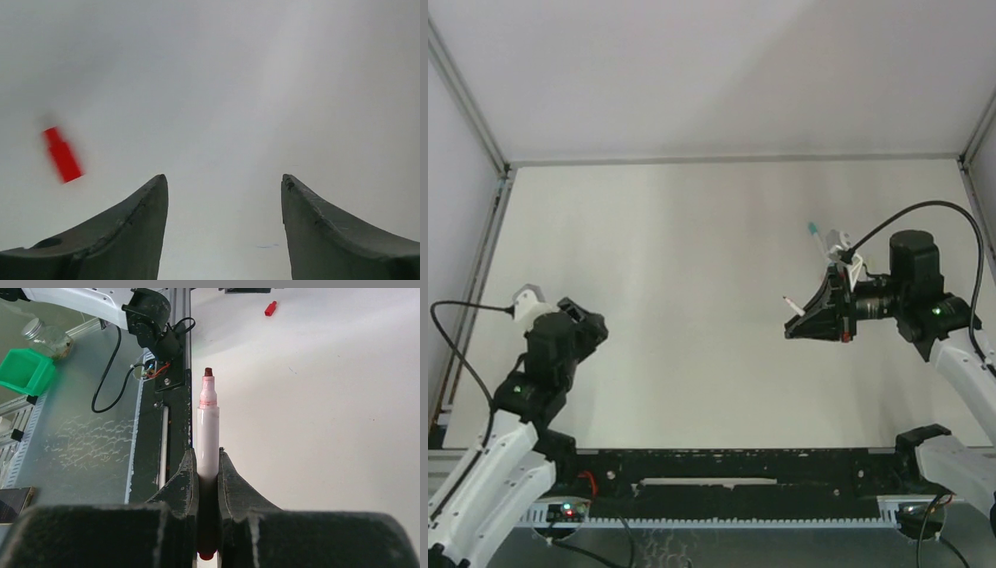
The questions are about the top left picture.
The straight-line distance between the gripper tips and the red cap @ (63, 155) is 106mm.
